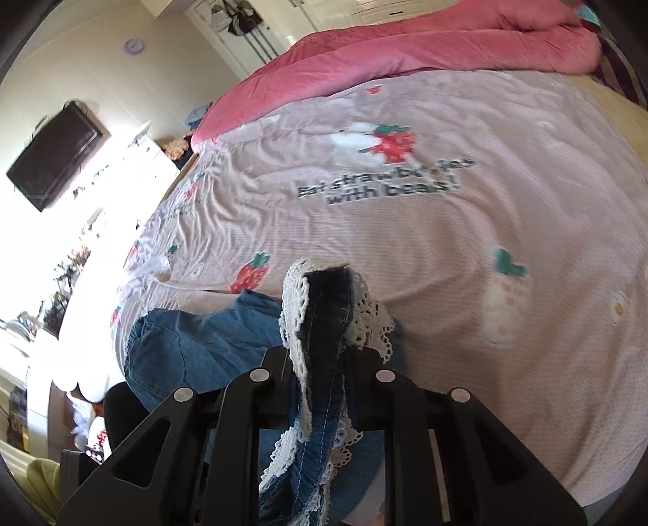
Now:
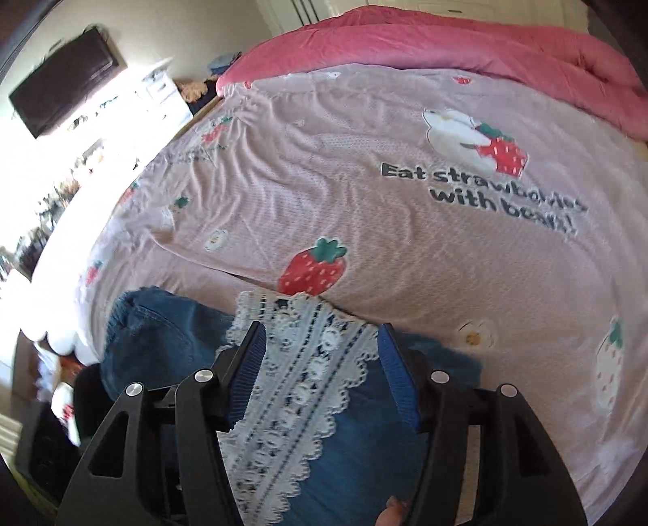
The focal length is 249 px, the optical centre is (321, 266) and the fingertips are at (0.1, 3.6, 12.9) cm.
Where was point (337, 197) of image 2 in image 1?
[266, 222]
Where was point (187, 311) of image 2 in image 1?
[176, 317]
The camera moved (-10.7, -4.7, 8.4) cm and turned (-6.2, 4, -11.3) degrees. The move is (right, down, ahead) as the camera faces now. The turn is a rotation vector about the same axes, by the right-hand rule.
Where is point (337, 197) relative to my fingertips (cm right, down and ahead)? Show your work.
Match in image 1: (266, 222)
Lens distortion: small
With the camera's turn undone = (266, 222) rotated by (6.2, -4, 11.3) degrees = (259, 180)
Parallax in x = 259 - 337 = -78 px
Pixels from centre = 259 - 321 = -62 px
Depth = (focal length * move right - pixels from centre * move ahead) / parallax = (249 * (-10.7) - (-62) * 8.4) / (-78) = (-2664.3 - (-520.8)) / (-78) = -2143.5 / (-78) = 27.5 cm
Right of the camera ~ 1.8 cm
Down from the camera ~ -7.8 cm
Offset = (right, down, depth) - fingertips = (1.8, -7.8, 27.5) - (0.1, 3.6, 12.9) = (1.7, -11.4, 14.6) cm
Between the fingers? no
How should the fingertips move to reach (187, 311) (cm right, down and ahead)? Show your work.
Match in image 1: (176, 317)
Lens distortion: noticeable, but triangulation still works here
With the camera's turn undone = (176, 317) rotated by (6.2, -4, 11.3) degrees = (149, 259)
Parallax in y = 259 - 311 = -52 px
Pixels from centre = 259 - 266 = -7 px
Depth = (focal length * move down - pixels from centre * move ahead) / parallax = (249 * (-4.7) - (-7) * 8.4) / (-52) = (-1170.3 - (-58.8)) / (-52) = -1111.5 / (-52) = 21.4 cm
Right of the camera ~ -13.1 cm
Down from the camera ~ 4.3 cm
Offset = (right, down, depth) - fingertips = (-13.1, 4.3, 21.4) - (0.1, 3.6, 12.9) = (-13.2, 0.7, 8.5) cm
Between the fingers? no
